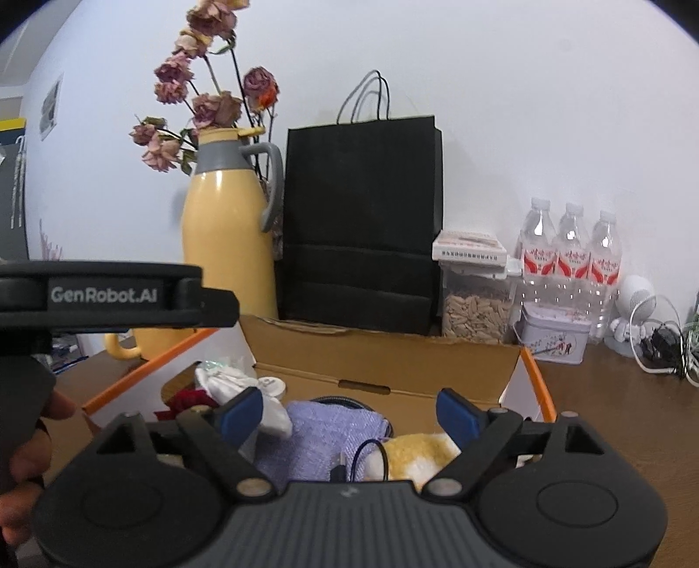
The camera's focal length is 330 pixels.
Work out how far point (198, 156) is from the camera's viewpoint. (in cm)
roughly 40.1 cm

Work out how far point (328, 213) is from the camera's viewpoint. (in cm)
roughly 49.9 cm

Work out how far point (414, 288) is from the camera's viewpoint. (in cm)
roughly 47.2 cm

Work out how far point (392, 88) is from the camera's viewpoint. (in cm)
roughly 48.4 cm

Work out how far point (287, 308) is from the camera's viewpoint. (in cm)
roughly 57.8 cm

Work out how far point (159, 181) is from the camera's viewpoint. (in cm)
roughly 76.2 cm

